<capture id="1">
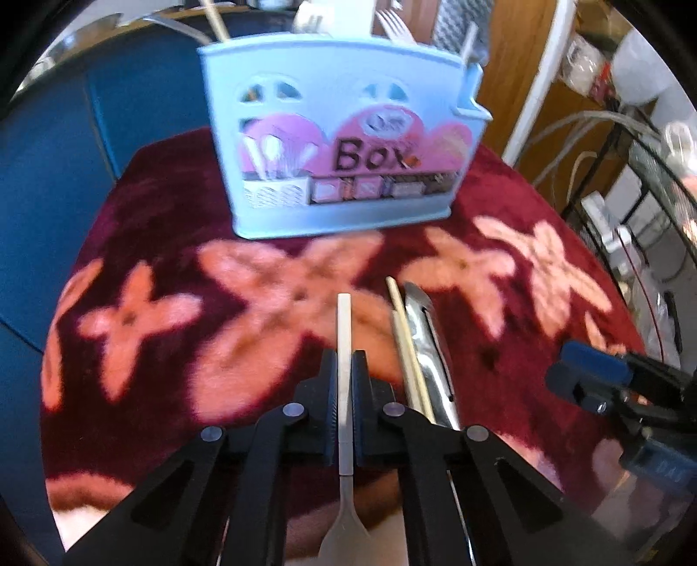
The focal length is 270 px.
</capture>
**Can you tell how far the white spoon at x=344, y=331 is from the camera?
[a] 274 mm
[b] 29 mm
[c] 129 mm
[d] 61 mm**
c

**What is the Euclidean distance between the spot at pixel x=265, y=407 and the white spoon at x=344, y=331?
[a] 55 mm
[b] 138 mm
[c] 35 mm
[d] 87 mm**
a

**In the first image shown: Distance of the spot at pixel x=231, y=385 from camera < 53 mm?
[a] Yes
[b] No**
b

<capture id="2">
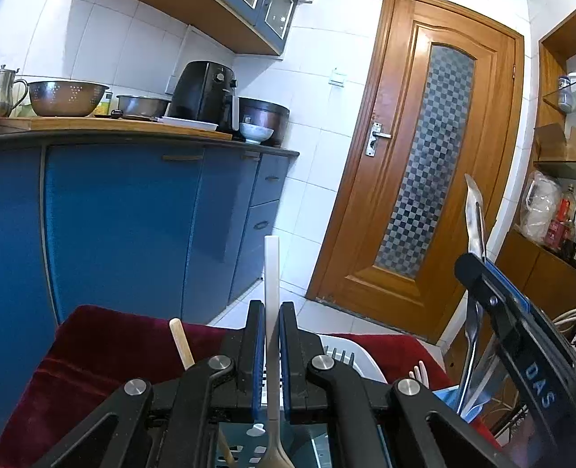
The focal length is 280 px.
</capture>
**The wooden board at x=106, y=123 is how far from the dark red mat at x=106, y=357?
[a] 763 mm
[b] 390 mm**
b

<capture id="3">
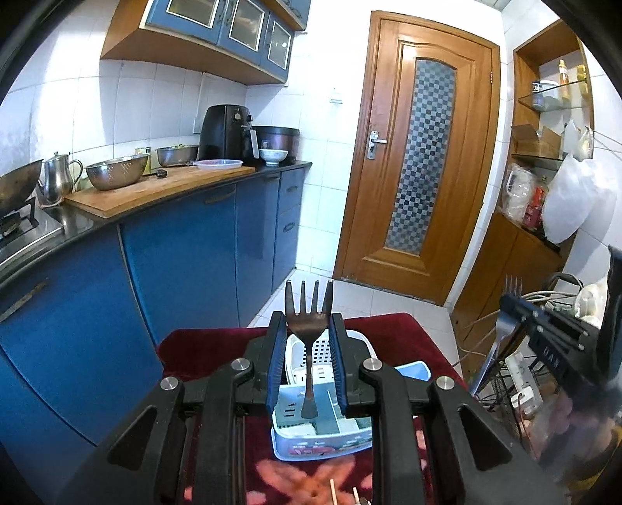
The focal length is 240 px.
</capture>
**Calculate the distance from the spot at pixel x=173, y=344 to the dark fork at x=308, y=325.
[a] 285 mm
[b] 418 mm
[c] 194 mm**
b

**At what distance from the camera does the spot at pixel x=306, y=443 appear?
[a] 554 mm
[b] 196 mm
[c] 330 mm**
b

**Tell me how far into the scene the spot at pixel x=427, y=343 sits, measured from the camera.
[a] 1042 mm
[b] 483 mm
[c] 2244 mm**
b

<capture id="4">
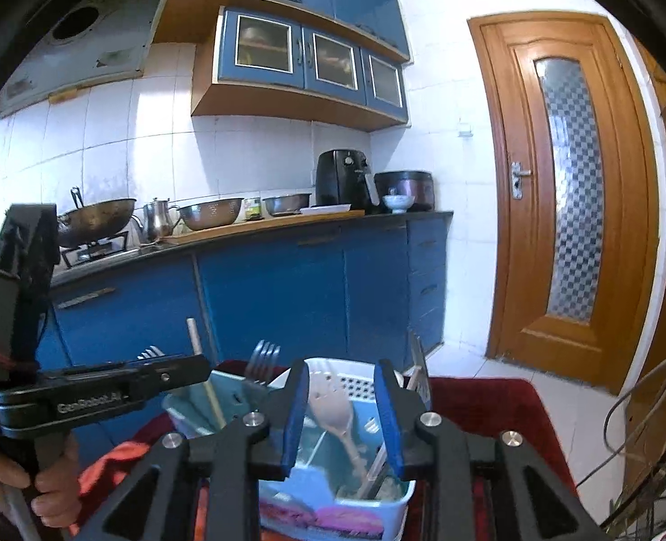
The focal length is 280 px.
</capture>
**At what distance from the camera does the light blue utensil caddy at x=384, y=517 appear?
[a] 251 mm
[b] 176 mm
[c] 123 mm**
c

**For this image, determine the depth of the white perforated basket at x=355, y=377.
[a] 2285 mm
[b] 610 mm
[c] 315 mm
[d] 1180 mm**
c

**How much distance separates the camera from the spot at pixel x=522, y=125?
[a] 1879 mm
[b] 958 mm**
b

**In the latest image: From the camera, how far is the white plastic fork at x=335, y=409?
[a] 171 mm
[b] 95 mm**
a

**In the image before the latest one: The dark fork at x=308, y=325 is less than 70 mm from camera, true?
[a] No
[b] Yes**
a

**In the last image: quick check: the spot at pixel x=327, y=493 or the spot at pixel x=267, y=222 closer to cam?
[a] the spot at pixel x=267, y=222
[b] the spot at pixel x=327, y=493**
b

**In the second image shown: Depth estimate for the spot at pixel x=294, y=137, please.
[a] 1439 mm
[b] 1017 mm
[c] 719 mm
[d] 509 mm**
a

